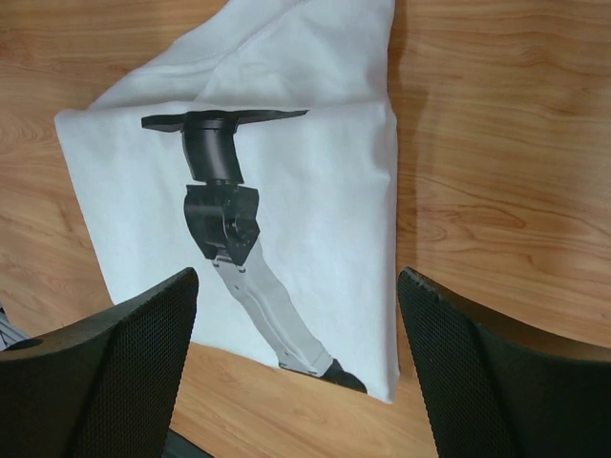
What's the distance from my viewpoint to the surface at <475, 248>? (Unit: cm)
The camera is 19.4 cm from the surface at <475, 248>.

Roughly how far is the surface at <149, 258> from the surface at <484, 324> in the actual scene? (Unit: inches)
I get 9.7 in.

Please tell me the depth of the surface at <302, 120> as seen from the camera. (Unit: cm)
Looks like 18.0 cm.

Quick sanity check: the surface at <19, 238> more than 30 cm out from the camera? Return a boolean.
true

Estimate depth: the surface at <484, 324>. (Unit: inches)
Around 3.4 in.

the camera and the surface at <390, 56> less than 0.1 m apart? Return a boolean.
false

